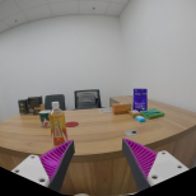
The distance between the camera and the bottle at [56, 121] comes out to 412 millimeters.
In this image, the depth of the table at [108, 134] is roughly 529 millimeters.
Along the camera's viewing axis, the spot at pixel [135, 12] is 1466 millimeters out.
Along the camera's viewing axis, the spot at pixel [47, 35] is 1999 millimeters out.
